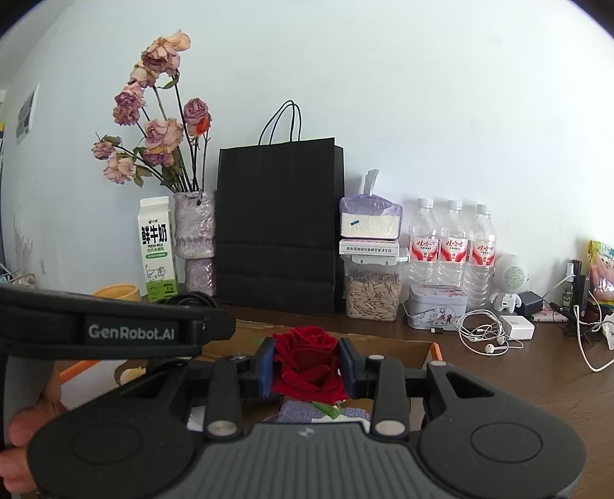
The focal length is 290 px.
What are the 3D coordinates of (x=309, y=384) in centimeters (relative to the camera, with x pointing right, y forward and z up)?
(0.1, 12.7, -5.0)

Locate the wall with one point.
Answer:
[27,115]

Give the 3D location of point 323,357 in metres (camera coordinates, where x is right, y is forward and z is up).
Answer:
(0.008, 0.134, -0.039)

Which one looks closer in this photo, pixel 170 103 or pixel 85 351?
pixel 85 351

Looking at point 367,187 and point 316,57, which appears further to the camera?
point 316,57

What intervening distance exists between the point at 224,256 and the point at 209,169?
0.25 m

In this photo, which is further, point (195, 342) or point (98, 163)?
point (98, 163)

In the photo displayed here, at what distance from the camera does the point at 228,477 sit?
40 millimetres

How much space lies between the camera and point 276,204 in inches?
20.60

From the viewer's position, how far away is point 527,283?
0.51 m

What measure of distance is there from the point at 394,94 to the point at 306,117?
0.20 metres

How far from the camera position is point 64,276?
1.00 metres

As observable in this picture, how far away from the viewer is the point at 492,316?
1.445ft

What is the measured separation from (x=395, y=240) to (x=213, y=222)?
0.38 metres

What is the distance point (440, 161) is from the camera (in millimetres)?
513

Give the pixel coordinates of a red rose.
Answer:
[307, 361]

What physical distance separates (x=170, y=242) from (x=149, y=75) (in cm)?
38.6

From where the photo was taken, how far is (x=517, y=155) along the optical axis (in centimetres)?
45.5

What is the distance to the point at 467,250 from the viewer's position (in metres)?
0.51
